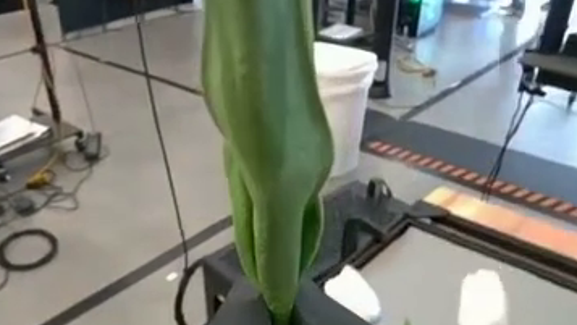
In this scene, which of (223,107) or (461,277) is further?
(461,277)

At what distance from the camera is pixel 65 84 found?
4.001 m

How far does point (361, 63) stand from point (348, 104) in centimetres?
19.5

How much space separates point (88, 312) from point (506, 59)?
3766 mm

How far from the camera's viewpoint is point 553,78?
1318mm

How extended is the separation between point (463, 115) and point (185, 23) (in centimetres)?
317.1

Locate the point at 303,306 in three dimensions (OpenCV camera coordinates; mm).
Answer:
(2, 24, 86)

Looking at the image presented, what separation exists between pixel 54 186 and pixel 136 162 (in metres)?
0.479

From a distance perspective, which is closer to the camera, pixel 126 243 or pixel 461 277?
pixel 461 277

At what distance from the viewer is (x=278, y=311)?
0.282 feet

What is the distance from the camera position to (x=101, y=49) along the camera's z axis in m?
4.785

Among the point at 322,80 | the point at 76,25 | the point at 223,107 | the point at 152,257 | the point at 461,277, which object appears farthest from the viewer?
the point at 76,25

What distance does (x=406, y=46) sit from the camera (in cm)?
471.0

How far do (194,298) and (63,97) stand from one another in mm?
2555

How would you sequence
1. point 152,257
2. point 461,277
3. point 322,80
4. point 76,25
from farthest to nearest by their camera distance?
point 76,25
point 322,80
point 152,257
point 461,277

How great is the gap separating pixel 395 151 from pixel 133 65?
2.447 m

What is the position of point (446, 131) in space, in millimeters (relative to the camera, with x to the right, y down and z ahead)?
(913, -170, 3257)

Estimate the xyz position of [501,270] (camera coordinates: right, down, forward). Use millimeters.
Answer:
(323, 168, 837)

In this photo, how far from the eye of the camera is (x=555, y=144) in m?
3.114

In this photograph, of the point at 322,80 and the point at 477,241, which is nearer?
the point at 477,241

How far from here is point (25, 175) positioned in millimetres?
2727

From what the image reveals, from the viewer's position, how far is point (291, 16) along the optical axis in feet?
0.285

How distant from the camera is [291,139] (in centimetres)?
8.9
